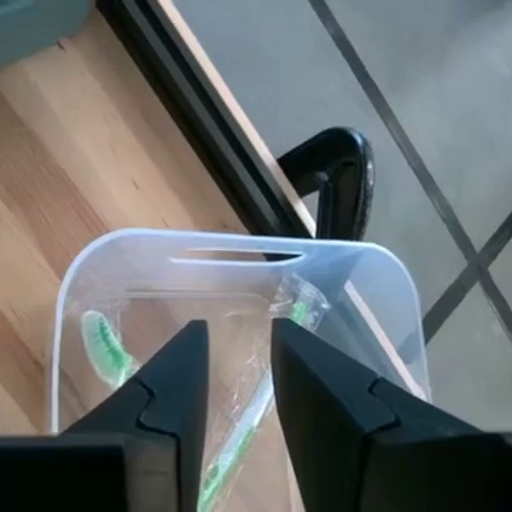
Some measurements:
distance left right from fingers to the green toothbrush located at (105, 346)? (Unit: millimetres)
Just about 50 mm to the left.

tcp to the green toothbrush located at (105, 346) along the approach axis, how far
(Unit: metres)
Something like 0.068 m.

